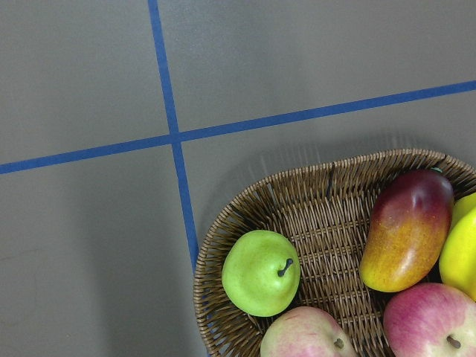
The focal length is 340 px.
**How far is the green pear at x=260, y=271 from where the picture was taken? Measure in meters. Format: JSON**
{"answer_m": 0.275}

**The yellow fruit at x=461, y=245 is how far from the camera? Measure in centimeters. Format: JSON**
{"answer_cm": 29.4}

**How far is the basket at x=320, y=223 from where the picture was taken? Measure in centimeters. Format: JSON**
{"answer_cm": 35.1}

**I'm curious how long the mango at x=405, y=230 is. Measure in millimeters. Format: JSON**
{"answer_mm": 113}

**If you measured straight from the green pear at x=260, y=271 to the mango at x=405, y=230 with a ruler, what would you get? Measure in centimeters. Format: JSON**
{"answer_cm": 13.3}

